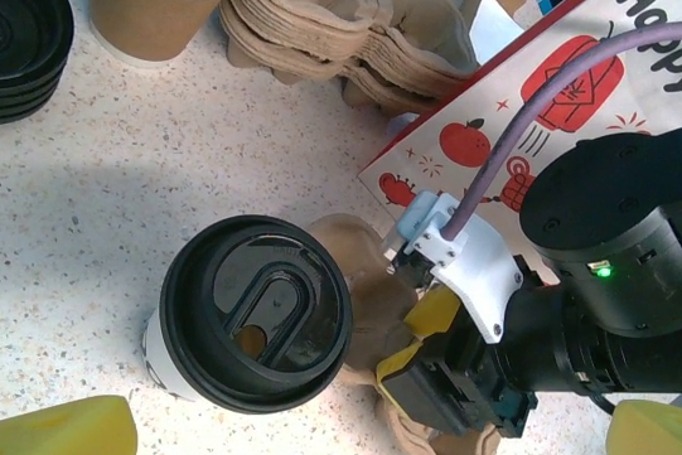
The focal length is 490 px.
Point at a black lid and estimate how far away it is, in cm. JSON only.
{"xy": [255, 313], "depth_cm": 20.5}
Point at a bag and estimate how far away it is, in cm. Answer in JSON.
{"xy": [658, 88], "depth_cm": 26.6}
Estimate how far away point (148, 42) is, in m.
0.319
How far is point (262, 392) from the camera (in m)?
0.205
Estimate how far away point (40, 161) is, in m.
0.286
